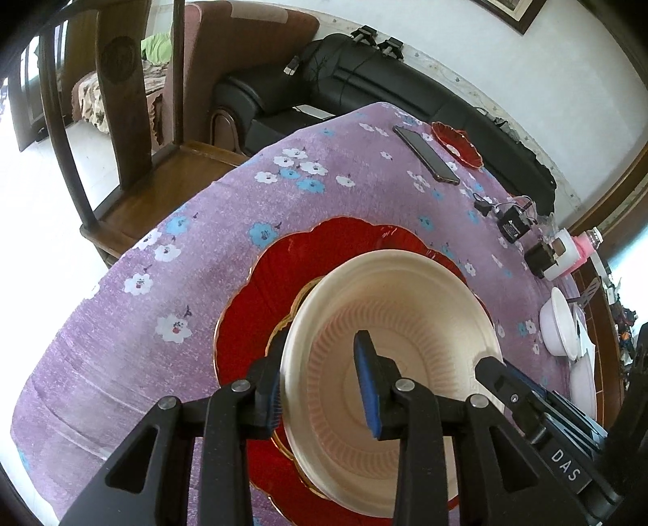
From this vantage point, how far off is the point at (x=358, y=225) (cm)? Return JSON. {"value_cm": 16.3}
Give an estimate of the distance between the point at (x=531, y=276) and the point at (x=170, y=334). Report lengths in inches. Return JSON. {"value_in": 21.4}
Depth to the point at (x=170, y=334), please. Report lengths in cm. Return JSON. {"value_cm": 12.1}
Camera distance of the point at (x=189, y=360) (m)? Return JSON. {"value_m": 0.119}
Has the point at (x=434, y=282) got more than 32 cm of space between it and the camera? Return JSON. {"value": false}
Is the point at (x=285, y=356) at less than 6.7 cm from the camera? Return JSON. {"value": false}
